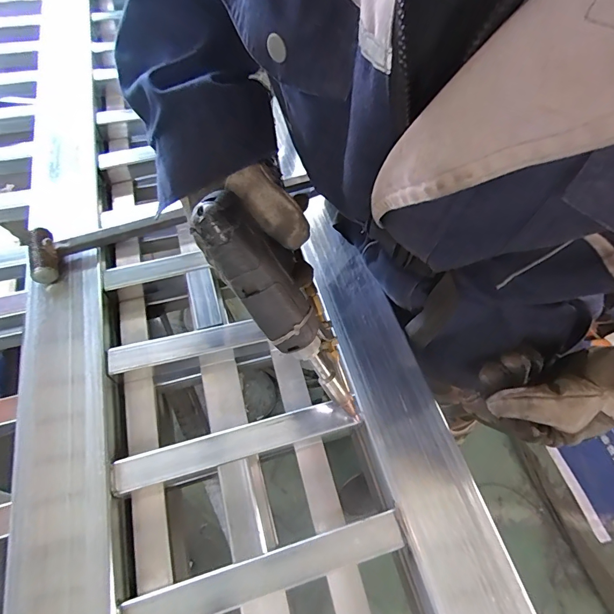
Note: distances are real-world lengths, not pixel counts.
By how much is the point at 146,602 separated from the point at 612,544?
4.198ft

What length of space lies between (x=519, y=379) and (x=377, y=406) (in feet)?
0.490

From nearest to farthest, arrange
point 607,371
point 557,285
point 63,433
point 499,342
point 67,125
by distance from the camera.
point 557,285
point 607,371
point 499,342
point 63,433
point 67,125

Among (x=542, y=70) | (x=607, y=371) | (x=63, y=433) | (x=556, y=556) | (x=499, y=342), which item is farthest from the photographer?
(x=556, y=556)

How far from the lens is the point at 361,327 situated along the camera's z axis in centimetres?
44.1

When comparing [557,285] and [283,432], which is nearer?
[557,285]

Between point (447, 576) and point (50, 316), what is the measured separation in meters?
0.471

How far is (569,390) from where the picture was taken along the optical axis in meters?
0.354

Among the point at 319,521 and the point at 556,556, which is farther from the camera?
the point at 556,556

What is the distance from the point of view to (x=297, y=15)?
20.1 centimetres

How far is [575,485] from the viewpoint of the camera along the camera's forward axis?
1129 millimetres

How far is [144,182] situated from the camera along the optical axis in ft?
1.974

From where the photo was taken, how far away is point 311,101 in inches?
9.07

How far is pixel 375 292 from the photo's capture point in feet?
1.545

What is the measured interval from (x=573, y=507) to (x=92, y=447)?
127.6cm

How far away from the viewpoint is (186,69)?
29.2 cm

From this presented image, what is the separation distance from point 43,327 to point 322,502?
0.354 meters

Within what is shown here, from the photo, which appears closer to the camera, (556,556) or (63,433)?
(63,433)

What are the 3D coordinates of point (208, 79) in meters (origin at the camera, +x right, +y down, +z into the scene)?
(-0.071, -0.164, 0.282)

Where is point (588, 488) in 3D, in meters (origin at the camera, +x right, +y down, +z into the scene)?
(0.820, 0.528, 1.138)

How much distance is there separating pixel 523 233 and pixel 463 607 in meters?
0.299

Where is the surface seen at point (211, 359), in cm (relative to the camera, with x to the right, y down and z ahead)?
(-11.1, 6.1, 45.0)

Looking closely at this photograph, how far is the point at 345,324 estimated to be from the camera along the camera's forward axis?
44.0 cm
